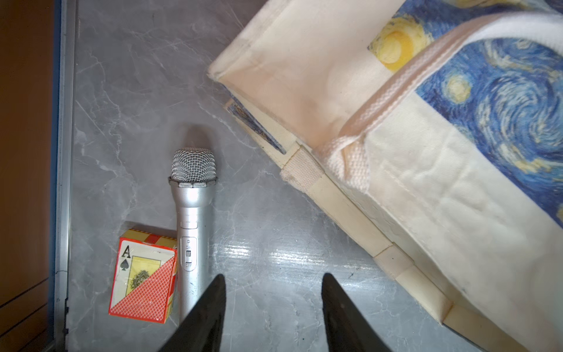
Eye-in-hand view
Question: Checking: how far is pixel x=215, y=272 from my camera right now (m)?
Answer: 0.252 meters

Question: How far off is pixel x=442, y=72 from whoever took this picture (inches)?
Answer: 5.4 inches

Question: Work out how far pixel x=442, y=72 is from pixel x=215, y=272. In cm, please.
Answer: 29.1 centimeters

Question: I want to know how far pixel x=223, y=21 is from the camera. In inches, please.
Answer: 8.7 inches

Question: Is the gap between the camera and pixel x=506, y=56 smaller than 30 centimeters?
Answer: Yes

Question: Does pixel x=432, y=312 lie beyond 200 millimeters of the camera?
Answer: Yes

